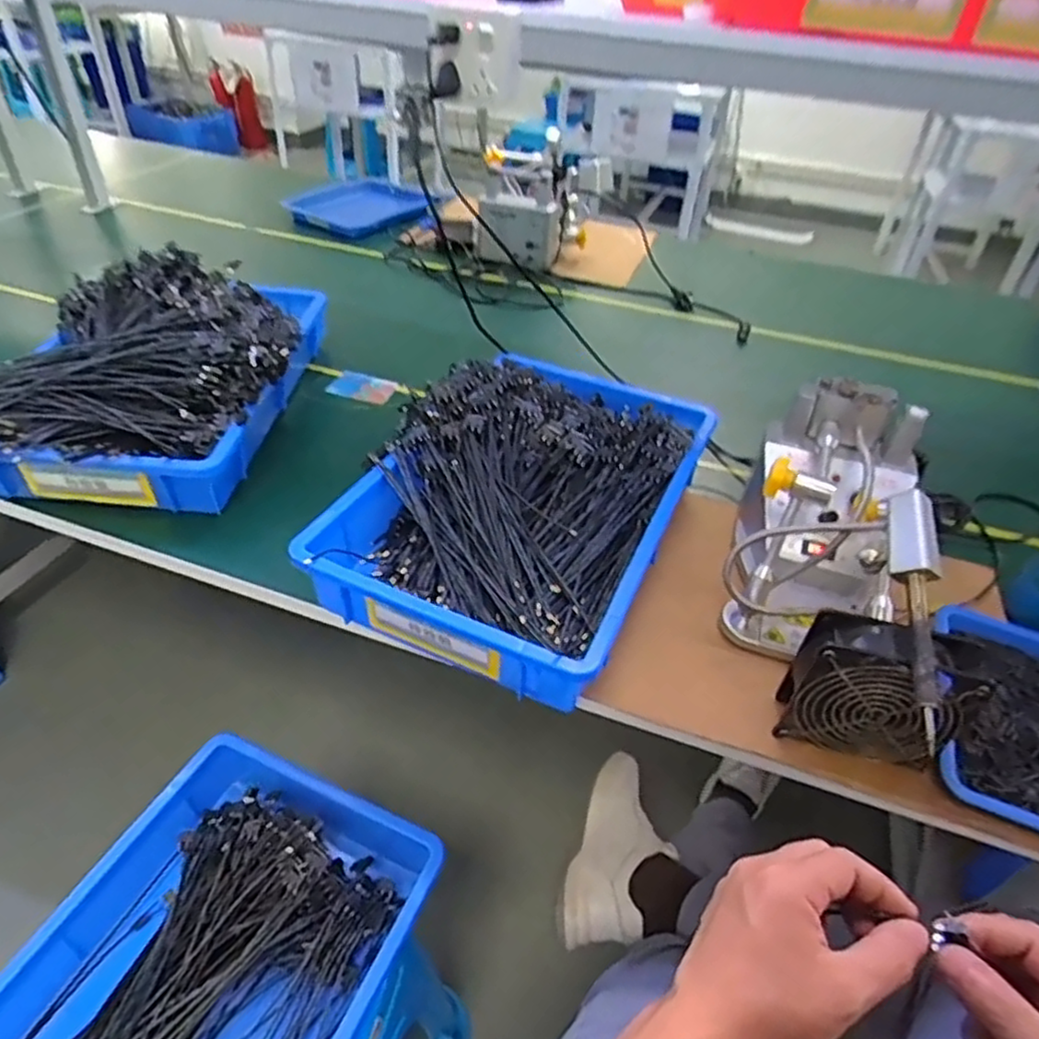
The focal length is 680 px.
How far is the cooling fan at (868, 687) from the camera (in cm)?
52.2
